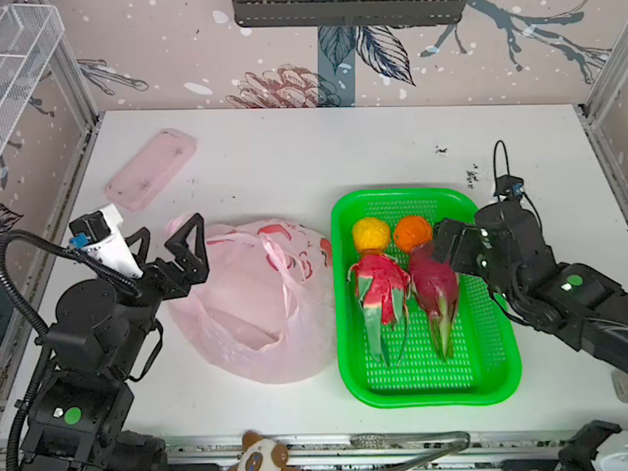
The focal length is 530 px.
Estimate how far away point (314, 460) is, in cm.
77.9
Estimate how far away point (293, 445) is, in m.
0.810
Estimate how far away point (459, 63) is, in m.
1.210
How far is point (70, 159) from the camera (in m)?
1.231
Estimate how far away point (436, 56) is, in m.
1.193
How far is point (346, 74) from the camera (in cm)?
123.0
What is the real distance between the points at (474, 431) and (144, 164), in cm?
80.3
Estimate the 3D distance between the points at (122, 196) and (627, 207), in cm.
106.0
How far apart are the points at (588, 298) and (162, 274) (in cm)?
46.9
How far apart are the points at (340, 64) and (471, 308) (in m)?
0.598
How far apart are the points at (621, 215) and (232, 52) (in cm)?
88.8
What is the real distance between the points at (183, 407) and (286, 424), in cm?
16.5
